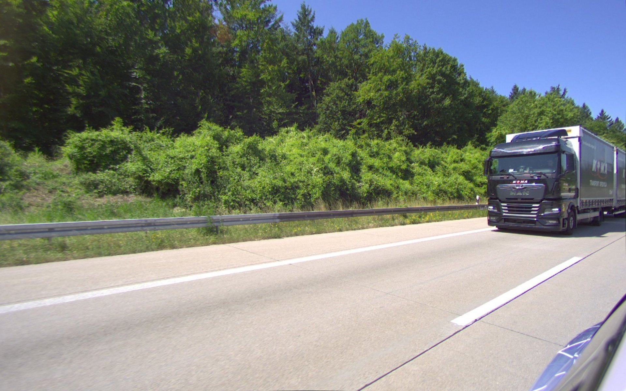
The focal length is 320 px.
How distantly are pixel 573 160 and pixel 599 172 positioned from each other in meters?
4.79

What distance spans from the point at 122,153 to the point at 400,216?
1369 centimetres

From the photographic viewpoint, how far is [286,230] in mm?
10922

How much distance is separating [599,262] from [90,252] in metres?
11.0

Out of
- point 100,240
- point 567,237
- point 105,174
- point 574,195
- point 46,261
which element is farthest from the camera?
point 105,174

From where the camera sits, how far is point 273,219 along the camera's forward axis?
10934mm

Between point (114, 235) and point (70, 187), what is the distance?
22.2 ft

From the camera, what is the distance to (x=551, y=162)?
12095mm

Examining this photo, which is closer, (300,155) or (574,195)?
(574,195)

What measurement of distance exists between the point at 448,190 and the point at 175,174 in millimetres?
20266

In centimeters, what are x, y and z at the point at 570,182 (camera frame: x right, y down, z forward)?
(924, -33, 1144)

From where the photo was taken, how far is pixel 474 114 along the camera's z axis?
46.8m

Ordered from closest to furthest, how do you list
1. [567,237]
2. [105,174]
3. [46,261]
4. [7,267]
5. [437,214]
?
[7,267] → [46,261] → [567,237] → [105,174] → [437,214]

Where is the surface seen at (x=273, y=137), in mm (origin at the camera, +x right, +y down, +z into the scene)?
(-2660, -3908, 24404)

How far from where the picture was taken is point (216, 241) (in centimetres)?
916

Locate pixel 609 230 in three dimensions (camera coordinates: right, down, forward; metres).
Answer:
(12.02, 1.47, 12.93)

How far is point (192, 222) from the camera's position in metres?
9.22

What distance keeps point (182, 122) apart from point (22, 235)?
22.2 metres

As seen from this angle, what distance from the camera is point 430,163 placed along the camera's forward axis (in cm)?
2862

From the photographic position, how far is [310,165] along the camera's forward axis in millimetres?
17129

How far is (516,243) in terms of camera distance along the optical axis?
30.7 feet

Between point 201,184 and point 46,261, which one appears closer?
point 46,261

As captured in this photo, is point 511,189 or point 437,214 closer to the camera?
point 511,189
